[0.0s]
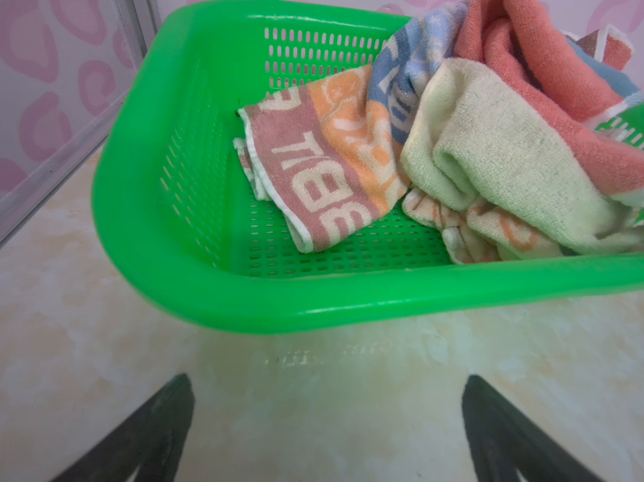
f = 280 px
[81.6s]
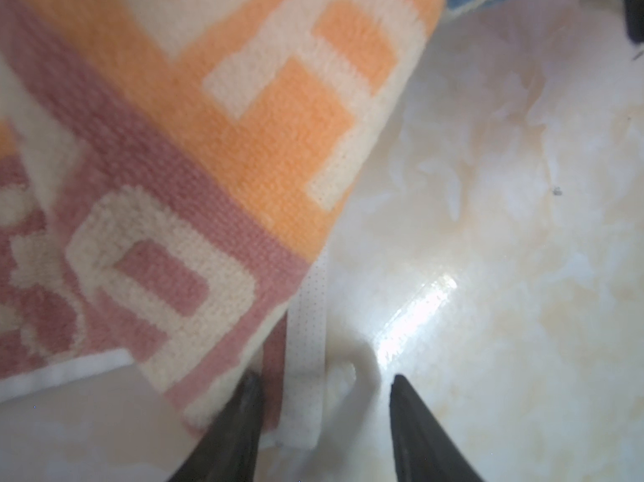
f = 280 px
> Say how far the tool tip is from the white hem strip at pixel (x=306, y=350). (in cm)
roughly 1.4 cm
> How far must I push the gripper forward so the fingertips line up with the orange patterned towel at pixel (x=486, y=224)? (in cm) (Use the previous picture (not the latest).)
roughly 10.0 cm
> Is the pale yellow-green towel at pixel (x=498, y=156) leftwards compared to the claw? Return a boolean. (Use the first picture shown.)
false
